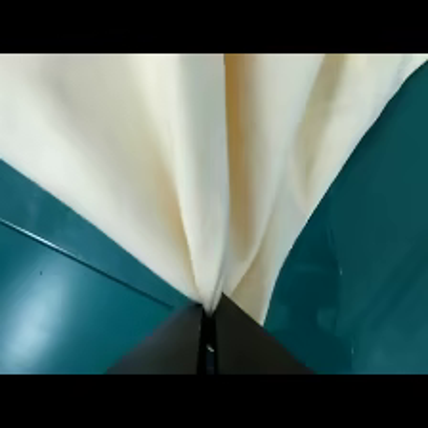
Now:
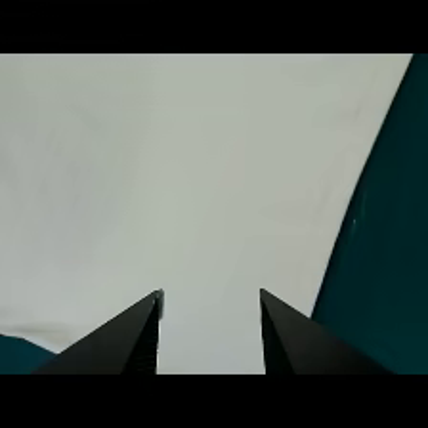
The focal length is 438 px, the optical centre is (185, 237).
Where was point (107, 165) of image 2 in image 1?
out of view
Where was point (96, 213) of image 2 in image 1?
out of view
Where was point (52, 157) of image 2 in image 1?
out of view
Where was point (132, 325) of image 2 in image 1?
on the gripper
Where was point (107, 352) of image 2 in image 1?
on the gripper
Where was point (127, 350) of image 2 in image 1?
on the gripper
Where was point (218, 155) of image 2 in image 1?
out of view
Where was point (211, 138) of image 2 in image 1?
out of view
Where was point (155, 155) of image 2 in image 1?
out of view
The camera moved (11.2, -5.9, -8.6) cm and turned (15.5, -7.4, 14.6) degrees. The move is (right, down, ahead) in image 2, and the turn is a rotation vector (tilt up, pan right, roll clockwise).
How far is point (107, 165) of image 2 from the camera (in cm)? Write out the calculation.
In image 1: out of view, so can't triangulate
Estimated depth ~ 37.2 cm
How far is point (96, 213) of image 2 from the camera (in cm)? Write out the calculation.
In image 1: out of view, so can't triangulate
Estimated depth ~ 38.2 cm
